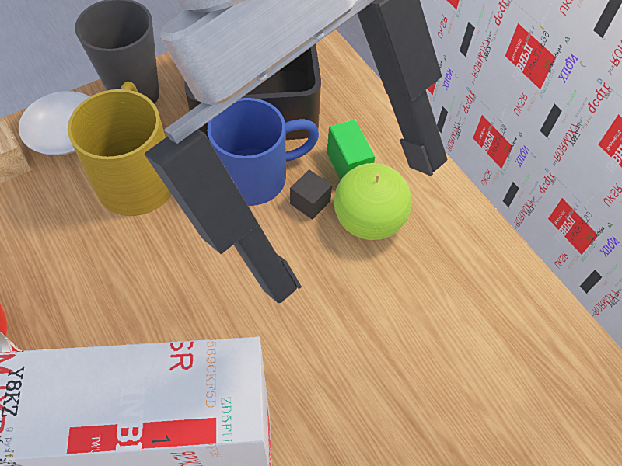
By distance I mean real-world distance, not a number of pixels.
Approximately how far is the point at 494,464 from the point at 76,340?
0.381m

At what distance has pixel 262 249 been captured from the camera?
31.5 centimetres

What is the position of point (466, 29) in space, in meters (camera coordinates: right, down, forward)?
(0.214, -0.279, 0.865)

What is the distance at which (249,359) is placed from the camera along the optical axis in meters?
0.364

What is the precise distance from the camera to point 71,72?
5.639 ft

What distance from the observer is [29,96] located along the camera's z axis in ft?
5.484

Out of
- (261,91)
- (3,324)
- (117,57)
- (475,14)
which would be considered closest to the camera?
(3,324)

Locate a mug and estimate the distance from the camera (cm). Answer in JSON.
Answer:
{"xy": [117, 135], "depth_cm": 64.7}

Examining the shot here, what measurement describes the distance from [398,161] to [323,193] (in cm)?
10.9

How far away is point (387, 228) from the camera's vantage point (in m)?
0.591

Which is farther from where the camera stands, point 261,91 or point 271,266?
point 261,91

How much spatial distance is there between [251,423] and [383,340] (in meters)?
0.254

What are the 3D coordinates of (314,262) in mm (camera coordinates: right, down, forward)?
(3, 29, 618)

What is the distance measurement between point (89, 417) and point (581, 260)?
730 mm

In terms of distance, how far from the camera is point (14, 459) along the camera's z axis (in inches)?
13.15

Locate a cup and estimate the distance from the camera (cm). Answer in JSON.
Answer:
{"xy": [117, 33], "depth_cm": 67.9}

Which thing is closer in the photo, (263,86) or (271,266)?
(271,266)

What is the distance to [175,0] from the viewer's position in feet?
6.151

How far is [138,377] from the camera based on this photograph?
35.7 cm
